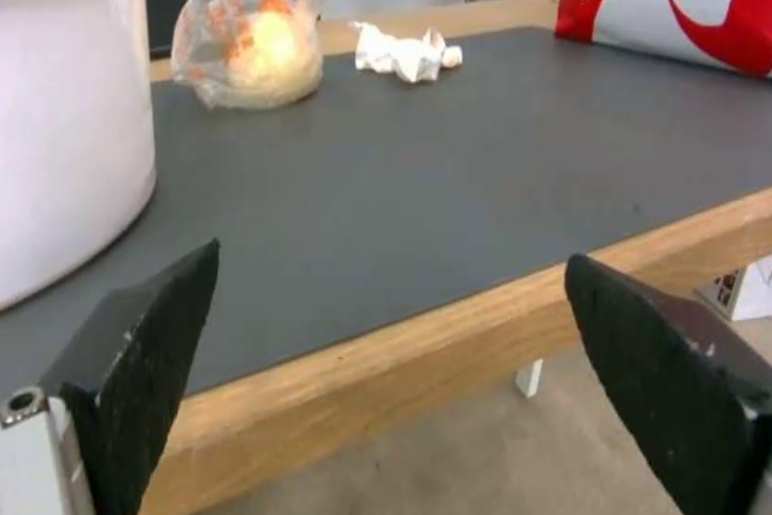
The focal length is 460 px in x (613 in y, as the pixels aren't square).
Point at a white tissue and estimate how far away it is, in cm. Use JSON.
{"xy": [417, 61], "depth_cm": 40.4}
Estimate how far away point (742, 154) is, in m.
0.262
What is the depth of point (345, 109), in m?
0.359
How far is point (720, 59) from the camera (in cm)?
38.6
